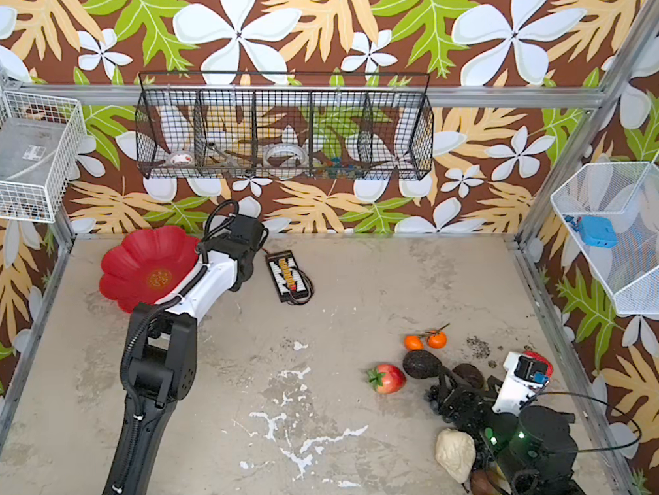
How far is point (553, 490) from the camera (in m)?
0.608
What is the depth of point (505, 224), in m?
1.246
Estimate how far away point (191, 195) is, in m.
1.163
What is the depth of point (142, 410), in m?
0.664
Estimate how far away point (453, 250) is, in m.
1.215
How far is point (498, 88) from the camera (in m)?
0.947
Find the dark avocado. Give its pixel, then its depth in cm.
(420, 364), 94.3 cm
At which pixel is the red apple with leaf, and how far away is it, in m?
(385, 378), 0.930 m
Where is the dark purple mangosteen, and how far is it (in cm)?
(468, 372), 93.2 cm
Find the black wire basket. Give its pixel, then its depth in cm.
(327, 127), 99.3 cm
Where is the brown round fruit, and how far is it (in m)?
(484, 488), 0.804 m
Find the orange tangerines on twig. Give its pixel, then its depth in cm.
(436, 339), 101.2 cm
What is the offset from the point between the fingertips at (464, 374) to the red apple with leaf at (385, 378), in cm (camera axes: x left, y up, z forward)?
10.0, -3.4, 13.2
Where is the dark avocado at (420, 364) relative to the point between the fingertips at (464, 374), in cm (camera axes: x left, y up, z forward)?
2.7, -0.8, 14.6
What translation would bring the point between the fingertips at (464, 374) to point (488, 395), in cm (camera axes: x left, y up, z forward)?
0.2, -1.3, -9.3
